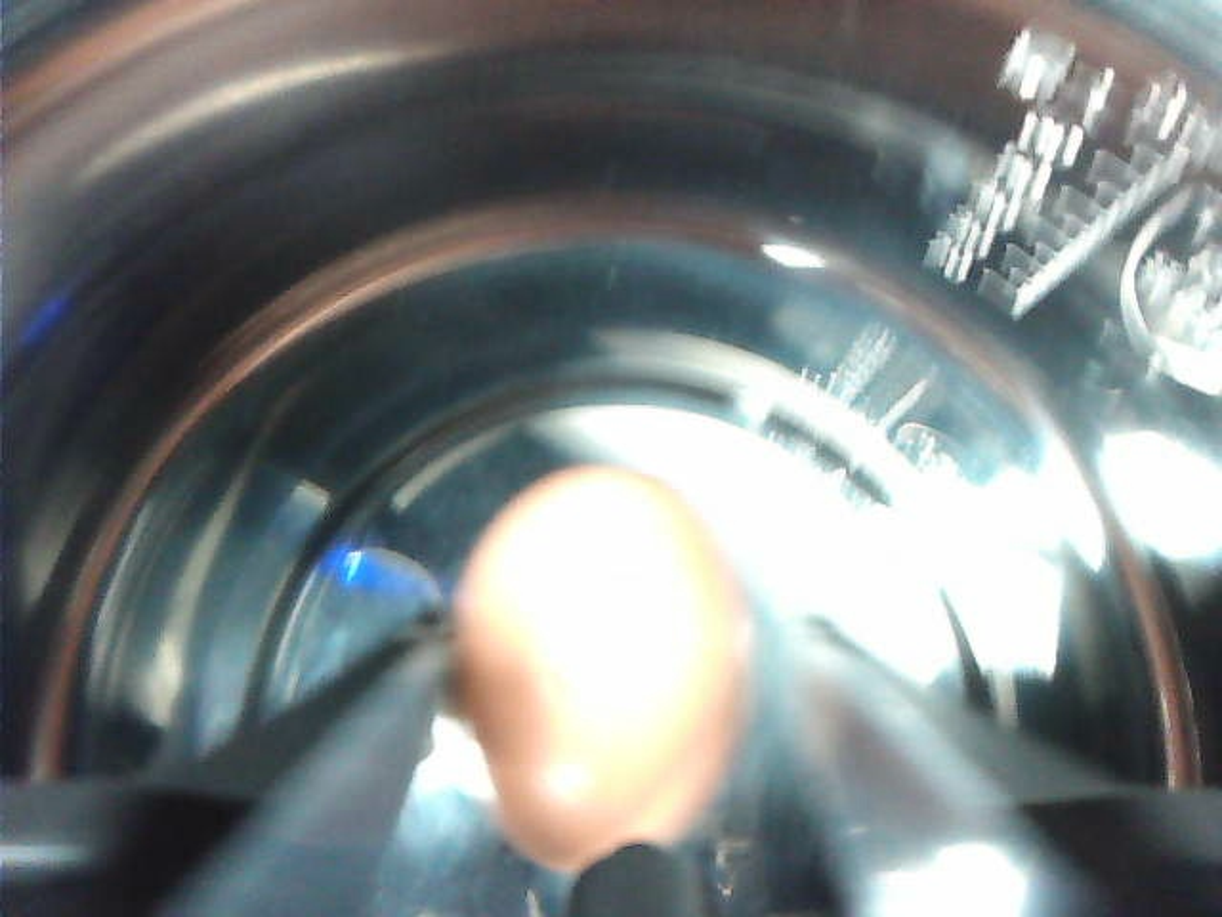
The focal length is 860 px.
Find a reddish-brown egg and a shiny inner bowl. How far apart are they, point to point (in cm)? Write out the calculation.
Reddish-brown egg: at (600, 650), depth ≈ 12.2 cm
Shiny inner bowl: at (230, 478), depth ≈ 17.2 cm
Gap in the image plane ≈ 7.9 cm
Depth gap = 17.2 - 12.2 = 5.0 cm
Total distance = sqrt(gap in the image plane^2 + depth gap^2) = sqrt(7.9^2 + 5.0^2) = 9.3 cm
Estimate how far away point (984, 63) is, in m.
0.120
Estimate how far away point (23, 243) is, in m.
0.122
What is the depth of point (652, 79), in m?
0.141
